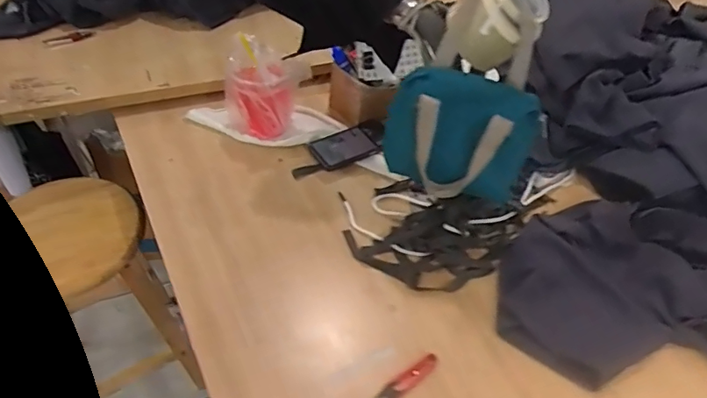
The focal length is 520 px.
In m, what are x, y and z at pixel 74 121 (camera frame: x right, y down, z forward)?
(-0.631, -0.175, 1.167)

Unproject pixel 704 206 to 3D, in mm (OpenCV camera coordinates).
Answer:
(579, 12, 851)

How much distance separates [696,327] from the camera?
0.722m

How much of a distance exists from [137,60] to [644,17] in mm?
987

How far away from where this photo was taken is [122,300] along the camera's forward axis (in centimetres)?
144.9

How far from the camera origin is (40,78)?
962 millimetres

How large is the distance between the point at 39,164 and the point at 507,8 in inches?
40.19

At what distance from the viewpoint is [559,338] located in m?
0.706

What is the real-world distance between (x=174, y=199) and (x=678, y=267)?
2.579ft

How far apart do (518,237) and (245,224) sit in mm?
438

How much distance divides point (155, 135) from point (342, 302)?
46.9 cm

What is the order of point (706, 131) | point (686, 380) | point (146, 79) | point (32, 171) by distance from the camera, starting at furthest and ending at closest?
point (32, 171) → point (146, 79) → point (706, 131) → point (686, 380)

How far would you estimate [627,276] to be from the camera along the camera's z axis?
0.772m

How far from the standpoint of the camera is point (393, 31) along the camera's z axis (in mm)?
761

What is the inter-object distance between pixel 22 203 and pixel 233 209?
1.571 feet

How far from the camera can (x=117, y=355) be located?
4.728 ft

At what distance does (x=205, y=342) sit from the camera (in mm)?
693

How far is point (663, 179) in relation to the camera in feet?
2.860

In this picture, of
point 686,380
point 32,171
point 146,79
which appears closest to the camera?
point 686,380

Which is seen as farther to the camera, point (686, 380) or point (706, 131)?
point (706, 131)

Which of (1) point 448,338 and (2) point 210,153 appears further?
(2) point 210,153

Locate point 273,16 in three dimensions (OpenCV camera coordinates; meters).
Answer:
(-0.172, -0.392, 1.107)

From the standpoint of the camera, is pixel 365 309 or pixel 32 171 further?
pixel 32 171
